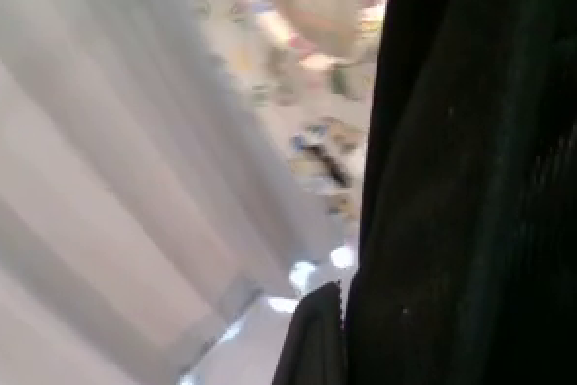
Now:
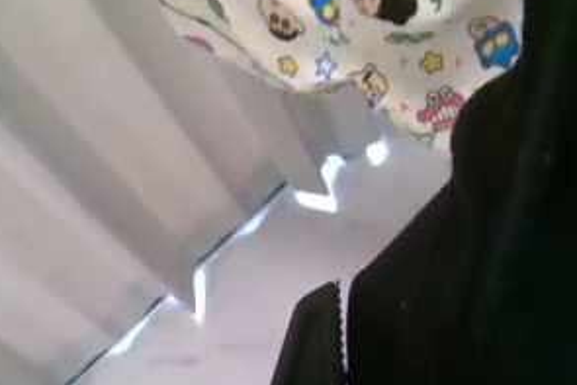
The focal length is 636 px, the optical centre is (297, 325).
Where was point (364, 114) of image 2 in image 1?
[324, 220]
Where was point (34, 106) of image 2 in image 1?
[27, 244]
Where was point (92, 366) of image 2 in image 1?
out of view
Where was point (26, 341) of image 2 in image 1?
out of view
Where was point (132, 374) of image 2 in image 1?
out of view
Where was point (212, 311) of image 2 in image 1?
out of view
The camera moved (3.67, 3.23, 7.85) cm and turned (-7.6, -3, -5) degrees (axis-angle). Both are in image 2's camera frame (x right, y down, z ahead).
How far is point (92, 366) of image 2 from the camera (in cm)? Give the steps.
In image 1: out of view, so can't triangulate
Depth ≈ 149.2 cm
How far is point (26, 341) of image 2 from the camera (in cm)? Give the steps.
In image 1: out of view, so can't triangulate
Depth ≈ 135.6 cm
